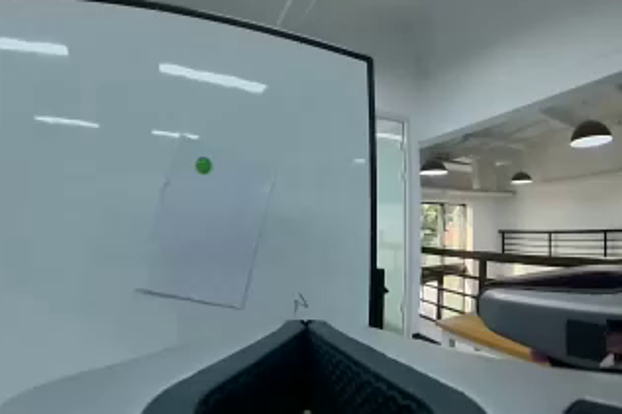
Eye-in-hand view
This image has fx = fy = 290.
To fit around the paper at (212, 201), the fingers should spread 20.0 cm.
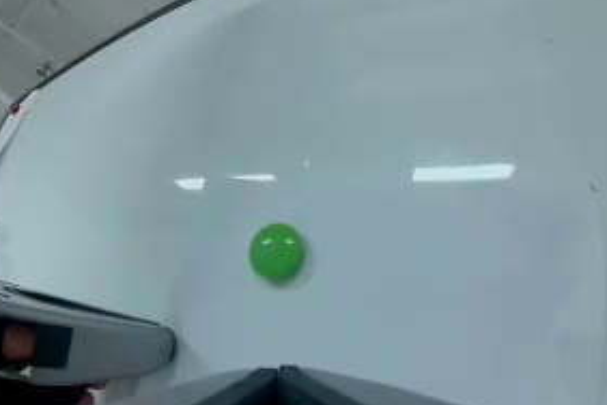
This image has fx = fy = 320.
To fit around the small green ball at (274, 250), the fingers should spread 2.9 cm.
